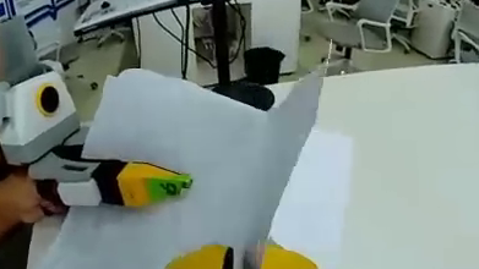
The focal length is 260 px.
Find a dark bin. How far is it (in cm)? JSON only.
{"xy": [262, 60], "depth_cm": 174.9}
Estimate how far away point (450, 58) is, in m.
2.499
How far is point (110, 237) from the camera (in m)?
0.192
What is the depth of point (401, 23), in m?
2.502
